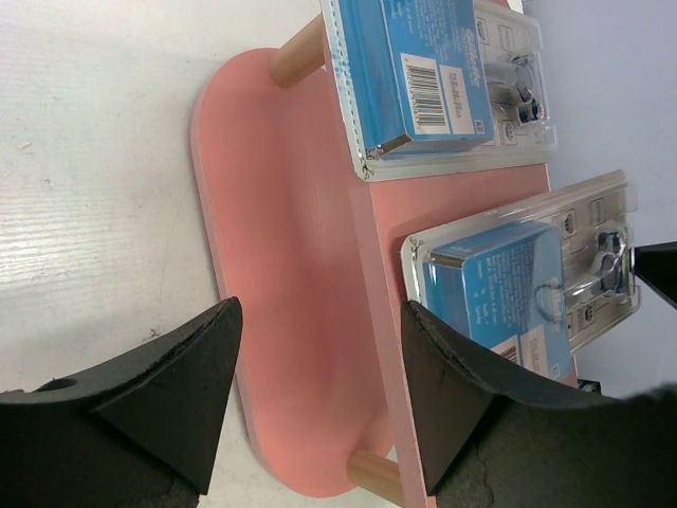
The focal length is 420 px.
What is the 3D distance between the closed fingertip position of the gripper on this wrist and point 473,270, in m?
0.072

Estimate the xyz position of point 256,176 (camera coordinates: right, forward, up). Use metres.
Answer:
(-0.064, 0.335, 0.066)

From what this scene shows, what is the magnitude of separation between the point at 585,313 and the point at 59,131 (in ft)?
1.201

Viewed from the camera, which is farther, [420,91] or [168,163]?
[168,163]

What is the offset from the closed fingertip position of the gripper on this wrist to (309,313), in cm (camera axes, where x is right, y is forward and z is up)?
(-1.8, 21.1, -3.0)

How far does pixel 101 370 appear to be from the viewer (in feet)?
0.271

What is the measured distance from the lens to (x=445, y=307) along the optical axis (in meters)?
0.186

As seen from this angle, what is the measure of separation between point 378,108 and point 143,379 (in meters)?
0.143

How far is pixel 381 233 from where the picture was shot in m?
0.190

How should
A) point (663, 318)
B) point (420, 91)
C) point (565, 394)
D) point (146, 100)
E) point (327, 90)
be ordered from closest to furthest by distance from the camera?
point (565, 394) → point (420, 91) → point (146, 100) → point (327, 90) → point (663, 318)

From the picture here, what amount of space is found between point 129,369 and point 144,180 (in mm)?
259

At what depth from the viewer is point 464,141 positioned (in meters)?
0.200

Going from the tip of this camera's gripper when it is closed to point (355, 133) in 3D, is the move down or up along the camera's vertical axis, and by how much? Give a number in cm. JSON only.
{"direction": "up", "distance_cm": 7.1}

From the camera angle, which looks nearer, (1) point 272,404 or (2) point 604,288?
(2) point 604,288

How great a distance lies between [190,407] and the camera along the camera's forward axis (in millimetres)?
98

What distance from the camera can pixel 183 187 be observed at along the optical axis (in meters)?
0.325

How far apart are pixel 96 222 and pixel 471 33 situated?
26.2cm

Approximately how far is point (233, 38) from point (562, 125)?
65.3 cm

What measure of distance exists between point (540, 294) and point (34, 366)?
304 mm

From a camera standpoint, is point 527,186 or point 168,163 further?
point 168,163

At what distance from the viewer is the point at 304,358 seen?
35.3 centimetres

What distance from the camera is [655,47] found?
0.647 metres

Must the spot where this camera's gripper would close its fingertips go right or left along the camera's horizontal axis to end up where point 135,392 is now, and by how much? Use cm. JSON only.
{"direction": "left", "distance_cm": 3.0}

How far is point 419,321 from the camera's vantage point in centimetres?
12.0

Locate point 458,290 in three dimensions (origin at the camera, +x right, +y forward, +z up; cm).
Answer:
(5.3, 17.9, -1.4)

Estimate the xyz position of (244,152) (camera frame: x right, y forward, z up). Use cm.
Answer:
(-7.3, 33.0, 8.4)

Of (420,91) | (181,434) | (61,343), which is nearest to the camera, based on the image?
(181,434)
